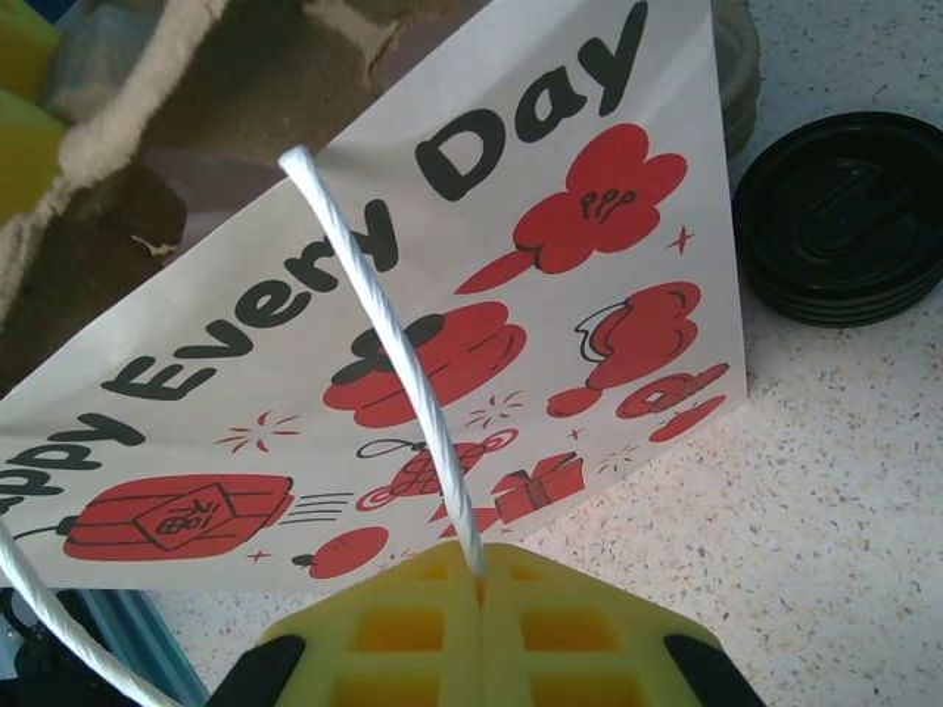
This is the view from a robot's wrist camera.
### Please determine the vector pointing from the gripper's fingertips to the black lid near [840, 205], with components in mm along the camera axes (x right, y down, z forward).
(169, -106, 172)

